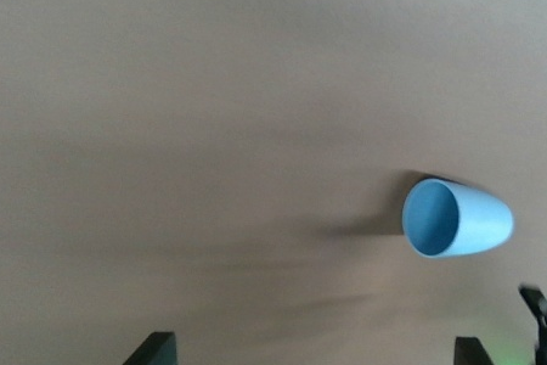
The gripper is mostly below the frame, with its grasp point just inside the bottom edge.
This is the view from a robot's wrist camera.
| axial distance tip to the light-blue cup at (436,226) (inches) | 14 |
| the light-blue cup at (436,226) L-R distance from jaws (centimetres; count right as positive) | +11 |
